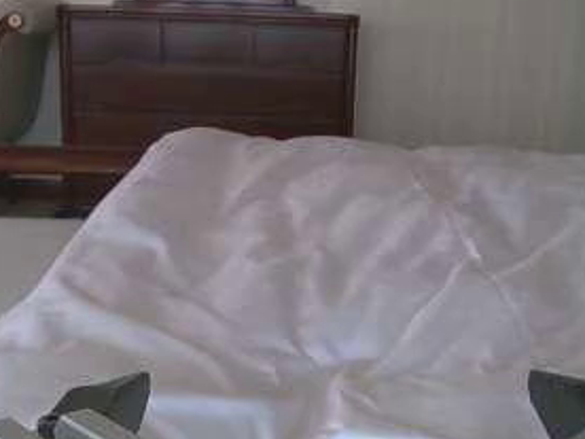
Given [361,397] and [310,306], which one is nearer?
[361,397]

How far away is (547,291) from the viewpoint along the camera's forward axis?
88.8cm

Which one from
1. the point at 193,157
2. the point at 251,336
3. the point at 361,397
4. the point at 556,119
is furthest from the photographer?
the point at 556,119

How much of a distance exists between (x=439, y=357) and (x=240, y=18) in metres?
2.646

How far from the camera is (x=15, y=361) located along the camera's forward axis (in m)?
0.614

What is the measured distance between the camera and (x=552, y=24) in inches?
147.19

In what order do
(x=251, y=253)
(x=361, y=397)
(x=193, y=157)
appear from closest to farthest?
(x=361, y=397)
(x=251, y=253)
(x=193, y=157)

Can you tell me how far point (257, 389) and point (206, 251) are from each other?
0.361m

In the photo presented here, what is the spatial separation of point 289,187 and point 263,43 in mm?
2003

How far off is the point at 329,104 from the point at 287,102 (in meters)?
0.167

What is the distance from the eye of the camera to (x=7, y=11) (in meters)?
2.914

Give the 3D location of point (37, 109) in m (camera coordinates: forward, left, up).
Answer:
(3.468, 1.060, 0.458)

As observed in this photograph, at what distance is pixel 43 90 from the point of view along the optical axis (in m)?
3.453

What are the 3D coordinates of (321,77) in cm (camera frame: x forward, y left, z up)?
(326.6, -11.3, 55.6)

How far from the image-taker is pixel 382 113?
12.482 ft

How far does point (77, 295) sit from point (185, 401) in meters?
0.237

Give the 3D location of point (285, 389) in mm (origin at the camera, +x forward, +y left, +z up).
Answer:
(658, 6, -132)

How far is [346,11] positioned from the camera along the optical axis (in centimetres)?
368.5

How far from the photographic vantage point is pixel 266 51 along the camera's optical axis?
3232 mm

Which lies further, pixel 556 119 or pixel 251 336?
pixel 556 119

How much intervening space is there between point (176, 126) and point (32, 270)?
6.347 ft

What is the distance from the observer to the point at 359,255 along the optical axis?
0.995 metres
